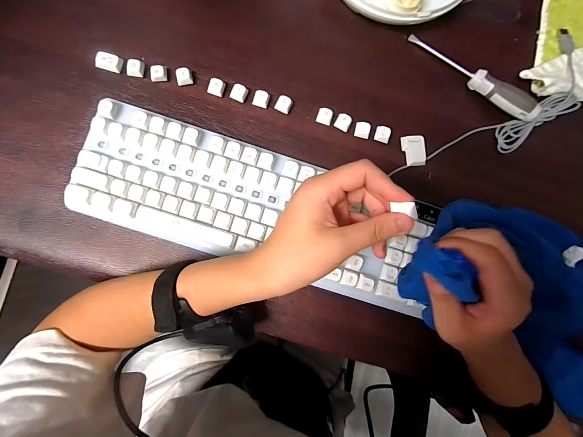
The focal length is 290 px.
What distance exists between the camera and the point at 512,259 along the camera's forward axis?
0.650ft

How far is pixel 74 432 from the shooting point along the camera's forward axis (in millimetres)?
207

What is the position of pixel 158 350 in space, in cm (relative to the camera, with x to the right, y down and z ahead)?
(-22.7, 22.5, 48.3)

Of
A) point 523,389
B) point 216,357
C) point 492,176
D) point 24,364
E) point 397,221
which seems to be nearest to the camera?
point 397,221

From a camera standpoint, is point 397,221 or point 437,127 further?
point 437,127

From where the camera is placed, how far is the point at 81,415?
0.216 metres

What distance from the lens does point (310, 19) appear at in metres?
0.373

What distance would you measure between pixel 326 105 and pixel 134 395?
37.5 cm

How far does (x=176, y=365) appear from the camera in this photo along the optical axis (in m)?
0.481

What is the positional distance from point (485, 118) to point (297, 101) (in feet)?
0.799

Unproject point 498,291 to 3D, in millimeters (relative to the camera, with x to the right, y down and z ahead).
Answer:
(140, 49, 195)

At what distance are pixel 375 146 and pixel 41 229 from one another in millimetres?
391

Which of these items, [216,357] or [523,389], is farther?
[216,357]

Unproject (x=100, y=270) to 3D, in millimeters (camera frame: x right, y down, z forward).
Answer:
(-211, 57, 312)

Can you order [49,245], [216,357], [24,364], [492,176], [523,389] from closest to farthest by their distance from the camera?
[24,364] → [523,389] → [49,245] → [492,176] → [216,357]

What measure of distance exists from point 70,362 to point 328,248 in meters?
0.242

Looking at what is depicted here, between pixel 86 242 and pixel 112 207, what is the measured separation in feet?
0.182

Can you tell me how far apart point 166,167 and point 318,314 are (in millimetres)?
237

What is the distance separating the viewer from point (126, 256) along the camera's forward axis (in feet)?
1.029

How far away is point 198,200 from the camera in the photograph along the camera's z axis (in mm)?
306

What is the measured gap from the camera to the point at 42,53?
1.106 ft

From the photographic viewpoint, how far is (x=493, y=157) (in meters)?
0.371

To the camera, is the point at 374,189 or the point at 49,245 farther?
the point at 49,245
